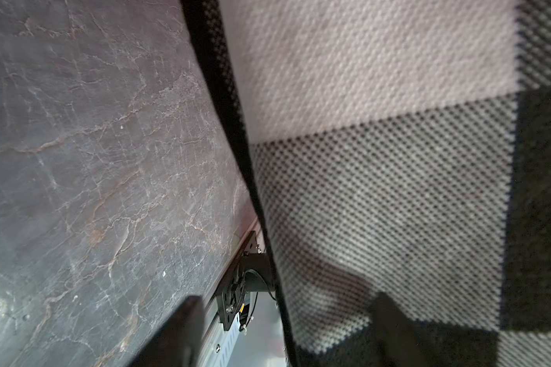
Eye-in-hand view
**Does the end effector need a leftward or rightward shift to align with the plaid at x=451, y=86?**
Should be right.

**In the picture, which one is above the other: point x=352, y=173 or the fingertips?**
Point x=352, y=173 appears above the fingertips in the picture.

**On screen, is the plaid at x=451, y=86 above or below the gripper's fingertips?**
In the frame, the plaid at x=451, y=86 is above the gripper's fingertips.

